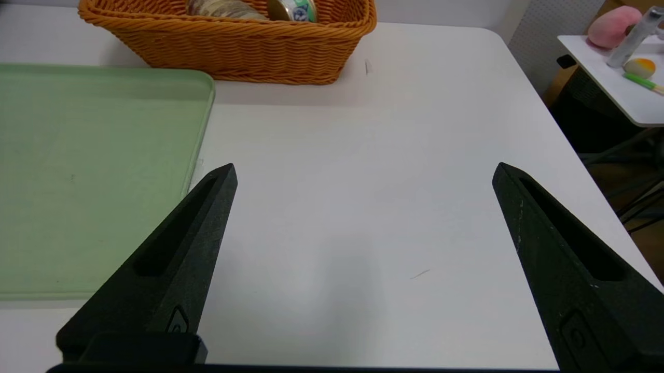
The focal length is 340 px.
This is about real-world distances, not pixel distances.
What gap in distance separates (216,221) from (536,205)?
0.10 m

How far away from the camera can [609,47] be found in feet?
3.32

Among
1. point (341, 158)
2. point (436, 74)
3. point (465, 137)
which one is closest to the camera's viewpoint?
point (341, 158)

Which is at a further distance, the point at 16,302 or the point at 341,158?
the point at 341,158

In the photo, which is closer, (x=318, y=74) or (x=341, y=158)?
(x=341, y=158)

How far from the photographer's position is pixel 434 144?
367 millimetres

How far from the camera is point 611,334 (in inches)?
2.70

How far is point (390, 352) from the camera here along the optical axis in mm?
231

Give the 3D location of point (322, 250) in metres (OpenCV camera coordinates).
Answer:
(-0.010, 0.049, 0.276)

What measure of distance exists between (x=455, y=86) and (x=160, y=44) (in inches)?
13.80

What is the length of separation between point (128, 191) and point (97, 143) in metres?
0.07

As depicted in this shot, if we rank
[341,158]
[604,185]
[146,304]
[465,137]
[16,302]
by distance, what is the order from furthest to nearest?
1. [604,185]
2. [465,137]
3. [341,158]
4. [16,302]
5. [146,304]

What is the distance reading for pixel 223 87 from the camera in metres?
0.40

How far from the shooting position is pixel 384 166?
341 millimetres

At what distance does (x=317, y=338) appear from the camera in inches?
9.19

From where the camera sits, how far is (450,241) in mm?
291

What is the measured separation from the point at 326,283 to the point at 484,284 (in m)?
0.13

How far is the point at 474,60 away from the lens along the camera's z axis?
47.8cm

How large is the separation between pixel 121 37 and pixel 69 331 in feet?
1.23

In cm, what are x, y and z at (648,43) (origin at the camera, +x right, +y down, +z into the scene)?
(93.7, -44.2, 100.6)

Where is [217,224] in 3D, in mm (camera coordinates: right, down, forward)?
(-37, 11, 107)

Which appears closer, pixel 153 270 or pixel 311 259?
pixel 153 270
